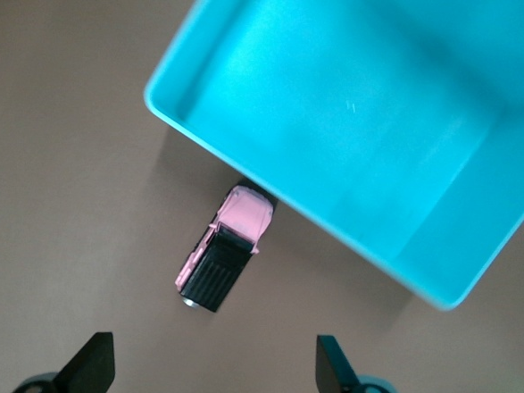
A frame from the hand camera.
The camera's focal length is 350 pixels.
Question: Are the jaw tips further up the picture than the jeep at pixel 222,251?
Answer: no

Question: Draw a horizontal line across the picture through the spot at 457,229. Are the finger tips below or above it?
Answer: below

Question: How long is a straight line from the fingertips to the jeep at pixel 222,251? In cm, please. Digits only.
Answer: 17.6

